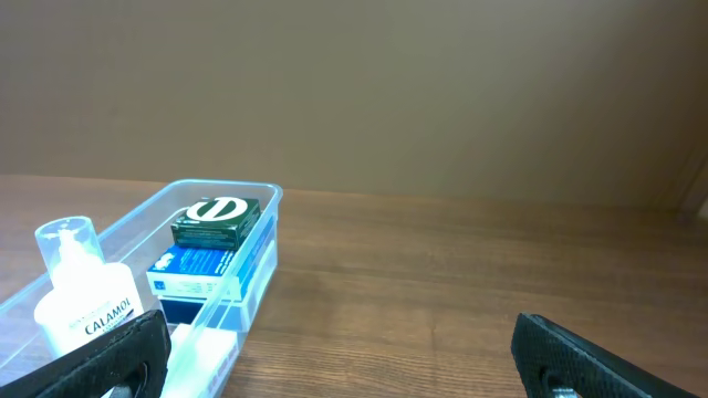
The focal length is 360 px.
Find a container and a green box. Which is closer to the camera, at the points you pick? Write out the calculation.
Container: pixel (136, 239), depth ~ 35.3 cm
Green box: pixel (215, 224), depth ~ 32.0 cm
Compare the depths: 32.0 < 35.3
Closer to the camera: green box
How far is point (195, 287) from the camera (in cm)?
30.6
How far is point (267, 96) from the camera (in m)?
0.571
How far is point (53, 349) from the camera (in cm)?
22.9
